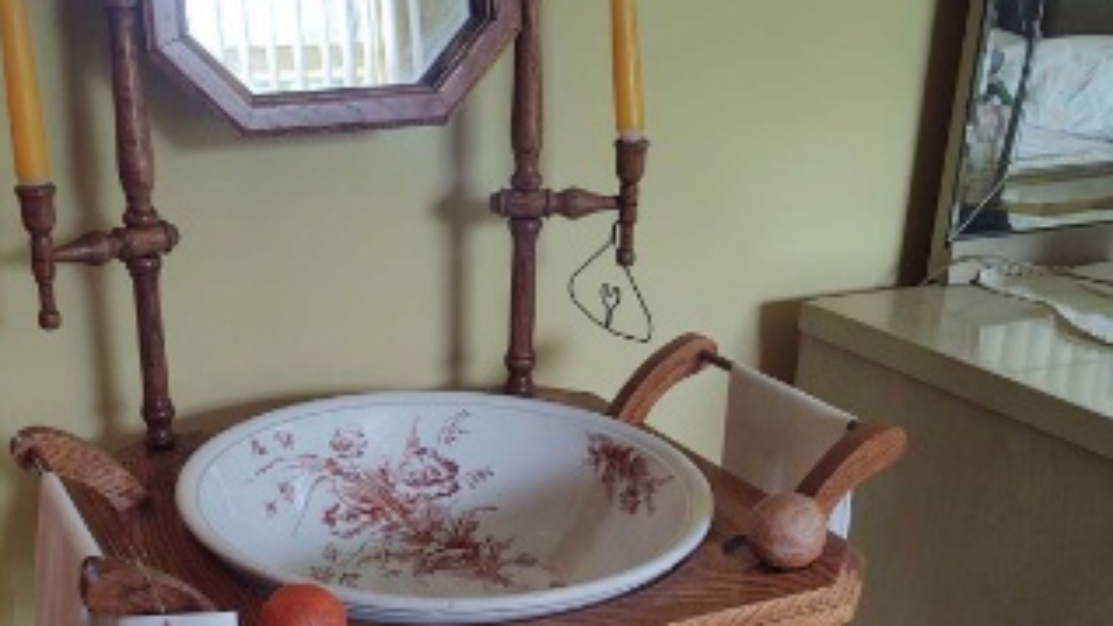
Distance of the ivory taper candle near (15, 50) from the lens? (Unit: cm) Roughly 135.2 cm.
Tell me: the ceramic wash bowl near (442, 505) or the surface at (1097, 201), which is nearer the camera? The ceramic wash bowl near (442, 505).
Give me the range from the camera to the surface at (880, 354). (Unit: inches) Roughly 68.5 in.
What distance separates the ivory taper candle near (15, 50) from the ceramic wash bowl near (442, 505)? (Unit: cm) Roughly 49.6 cm.
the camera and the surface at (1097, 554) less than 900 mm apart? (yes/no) No.
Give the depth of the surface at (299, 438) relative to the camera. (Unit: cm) Roughly 155.8 cm.
